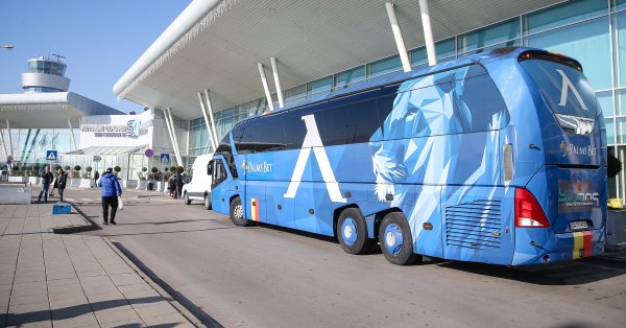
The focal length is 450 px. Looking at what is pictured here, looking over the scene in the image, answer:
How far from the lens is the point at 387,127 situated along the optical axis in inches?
351

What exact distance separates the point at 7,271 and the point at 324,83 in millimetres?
22194

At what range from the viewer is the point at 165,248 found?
10242 mm

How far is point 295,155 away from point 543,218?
21.5ft

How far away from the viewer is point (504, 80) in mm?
6793

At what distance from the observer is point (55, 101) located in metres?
57.2

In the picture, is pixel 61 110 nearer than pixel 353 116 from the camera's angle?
No

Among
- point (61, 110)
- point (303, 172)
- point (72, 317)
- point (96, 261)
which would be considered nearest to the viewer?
point (72, 317)

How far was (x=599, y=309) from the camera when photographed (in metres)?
5.68

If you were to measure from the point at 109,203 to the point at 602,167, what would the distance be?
13.3 meters

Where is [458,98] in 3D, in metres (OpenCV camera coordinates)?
(2.41, -1.08, 7.45)

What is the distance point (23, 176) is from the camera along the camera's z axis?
58531 millimetres

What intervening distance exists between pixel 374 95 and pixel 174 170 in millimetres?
34372

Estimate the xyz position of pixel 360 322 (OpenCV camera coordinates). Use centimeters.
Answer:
(54, 180, 512)

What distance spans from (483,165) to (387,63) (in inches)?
659

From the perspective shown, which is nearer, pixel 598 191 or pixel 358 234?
pixel 598 191

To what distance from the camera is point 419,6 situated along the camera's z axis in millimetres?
17438

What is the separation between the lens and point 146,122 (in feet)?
173

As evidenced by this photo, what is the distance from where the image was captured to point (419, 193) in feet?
26.3

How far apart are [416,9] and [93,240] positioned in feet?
47.5

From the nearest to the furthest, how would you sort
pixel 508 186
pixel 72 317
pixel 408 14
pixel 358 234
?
pixel 72 317
pixel 508 186
pixel 358 234
pixel 408 14

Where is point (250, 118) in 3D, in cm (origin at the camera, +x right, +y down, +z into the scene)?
(-198, -145, 1434)
